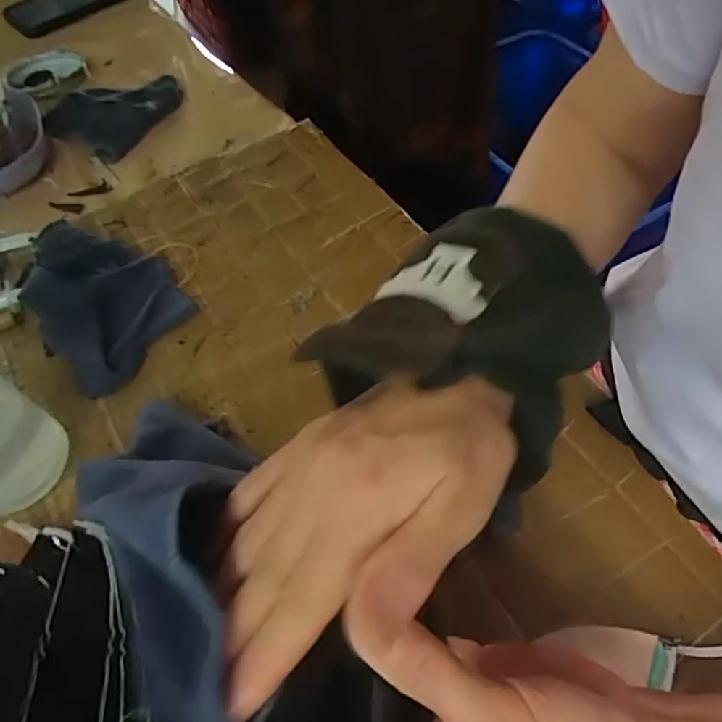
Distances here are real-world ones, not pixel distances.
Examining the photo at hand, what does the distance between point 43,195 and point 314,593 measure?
46.1 centimetres

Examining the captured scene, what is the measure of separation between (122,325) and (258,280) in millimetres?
101

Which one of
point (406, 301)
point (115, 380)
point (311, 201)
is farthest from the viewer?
point (311, 201)

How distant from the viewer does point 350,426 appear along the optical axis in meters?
0.217

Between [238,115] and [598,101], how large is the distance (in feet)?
1.262

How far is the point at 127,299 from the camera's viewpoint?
16.26 inches

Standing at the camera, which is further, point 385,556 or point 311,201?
point 311,201

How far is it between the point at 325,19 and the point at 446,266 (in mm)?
856

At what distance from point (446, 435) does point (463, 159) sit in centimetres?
131.4

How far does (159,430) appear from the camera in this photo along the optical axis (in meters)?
0.342

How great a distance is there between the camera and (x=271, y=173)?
19.72 inches

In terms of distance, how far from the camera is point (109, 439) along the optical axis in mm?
366

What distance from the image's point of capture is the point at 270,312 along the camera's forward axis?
41.6cm

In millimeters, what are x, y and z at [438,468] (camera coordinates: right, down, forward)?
(26, 37, 196)

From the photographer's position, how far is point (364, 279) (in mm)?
435

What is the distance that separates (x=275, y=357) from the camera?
15.48 inches

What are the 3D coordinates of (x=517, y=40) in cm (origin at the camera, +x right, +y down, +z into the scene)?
(39.1, -80.1, 144.4)

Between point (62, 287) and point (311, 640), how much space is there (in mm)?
318

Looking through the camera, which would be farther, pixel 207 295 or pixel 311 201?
pixel 311 201

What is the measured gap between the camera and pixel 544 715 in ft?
0.605

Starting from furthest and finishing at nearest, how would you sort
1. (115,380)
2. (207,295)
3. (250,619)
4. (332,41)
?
(332,41) > (207,295) > (115,380) > (250,619)

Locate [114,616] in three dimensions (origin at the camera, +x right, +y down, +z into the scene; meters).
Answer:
(-0.102, 0.106, 0.239)

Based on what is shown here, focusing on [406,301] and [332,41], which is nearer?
[406,301]
